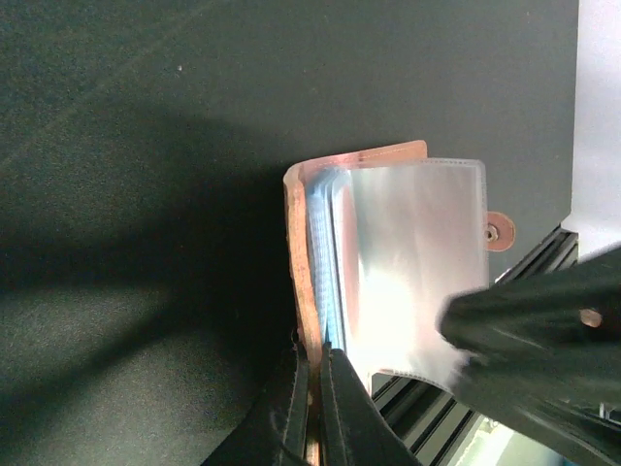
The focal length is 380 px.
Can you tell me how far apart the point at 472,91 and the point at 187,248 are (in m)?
0.23

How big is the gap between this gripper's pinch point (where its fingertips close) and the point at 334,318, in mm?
27

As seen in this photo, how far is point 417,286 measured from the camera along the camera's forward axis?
0.17m

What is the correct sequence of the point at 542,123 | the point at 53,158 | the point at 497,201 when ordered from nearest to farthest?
the point at 53,158 < the point at 497,201 < the point at 542,123

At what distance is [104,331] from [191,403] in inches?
1.46

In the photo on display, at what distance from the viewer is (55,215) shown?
0.284 feet

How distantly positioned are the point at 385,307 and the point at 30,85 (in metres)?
0.14

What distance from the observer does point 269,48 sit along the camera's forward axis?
0.422ft

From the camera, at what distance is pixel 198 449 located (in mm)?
119

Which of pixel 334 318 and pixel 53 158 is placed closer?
pixel 53 158

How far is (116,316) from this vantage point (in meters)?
0.10

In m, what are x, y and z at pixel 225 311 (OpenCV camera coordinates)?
(-0.028, 0.024, 0.123)

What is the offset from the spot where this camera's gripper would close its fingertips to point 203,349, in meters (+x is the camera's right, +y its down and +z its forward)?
(-0.034, 0.002, 0.022)

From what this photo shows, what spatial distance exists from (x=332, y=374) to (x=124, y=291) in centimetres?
6.0

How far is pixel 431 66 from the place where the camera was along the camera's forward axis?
0.21 m

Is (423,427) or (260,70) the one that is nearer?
(260,70)

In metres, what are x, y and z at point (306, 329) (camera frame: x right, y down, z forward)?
(-0.002, 0.026, 0.108)

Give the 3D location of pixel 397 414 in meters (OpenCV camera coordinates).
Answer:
(0.052, 0.107, 0.228)

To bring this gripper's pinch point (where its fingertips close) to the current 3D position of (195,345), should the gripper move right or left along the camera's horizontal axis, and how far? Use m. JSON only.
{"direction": "left", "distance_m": 0.036}

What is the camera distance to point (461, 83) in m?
0.25

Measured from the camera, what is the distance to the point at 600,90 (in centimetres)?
56.5

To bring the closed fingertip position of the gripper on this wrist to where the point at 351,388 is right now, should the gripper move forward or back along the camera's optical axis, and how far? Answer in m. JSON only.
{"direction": "back", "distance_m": 0.027}

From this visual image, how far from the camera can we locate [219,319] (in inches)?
4.80

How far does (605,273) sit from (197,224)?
113 millimetres

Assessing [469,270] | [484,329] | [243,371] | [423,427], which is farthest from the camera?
[423,427]

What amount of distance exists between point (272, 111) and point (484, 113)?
209 mm

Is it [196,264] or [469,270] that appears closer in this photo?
[196,264]
